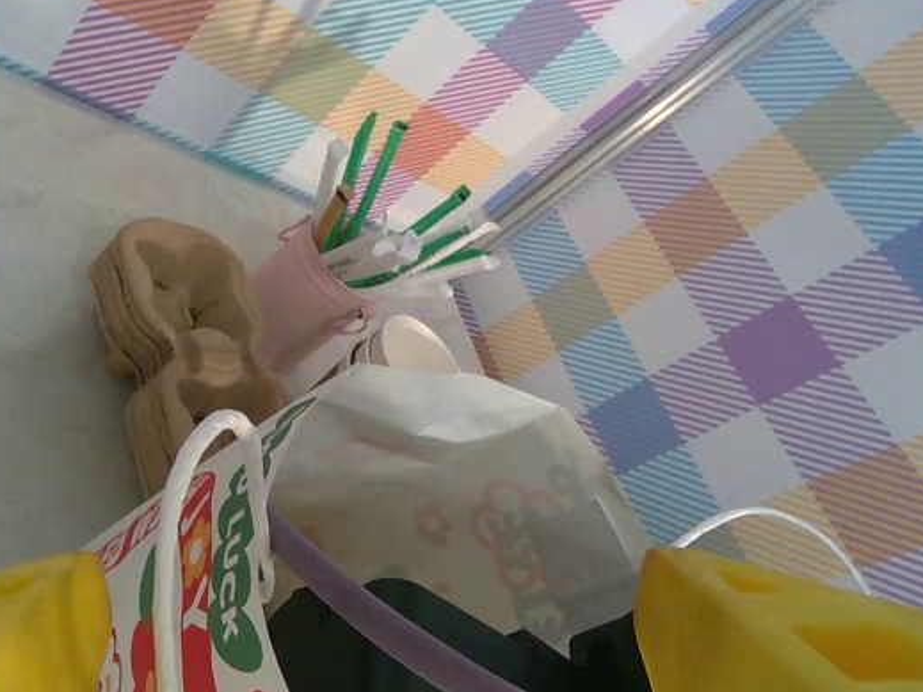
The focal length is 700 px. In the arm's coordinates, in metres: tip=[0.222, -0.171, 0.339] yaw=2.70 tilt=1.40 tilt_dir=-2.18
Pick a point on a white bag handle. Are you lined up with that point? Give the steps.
White bag handle: pixel (171, 634)
Where the gripper would land if it went straight down: below the image
Gap right in the image ≈ 0.025 m
Gap up in the image ≈ 0.038 m
Image right, in the arm's axes = (cos(yaw), sin(yaw)) = (cos(2.70), sin(2.70)) = (-0.904, 0.427)
Image up, in the arm's axes = (-sin(yaw), cos(yaw)) = (-0.427, -0.904)
Move = gap right × image right + gap up × image up = 0.025 × (-0.904, 0.427) + 0.038 × (-0.427, -0.904) = (-0.039, -0.024) m
Goal = tip + move = (0.222, -0.171) + (-0.039, -0.024) = (0.183, -0.195) m
Distance to move = √((-0.039)² + (-0.024)²) = 0.046 m
Lined up (within 0.02 m)? 0.046 ≥ 0.02, so no
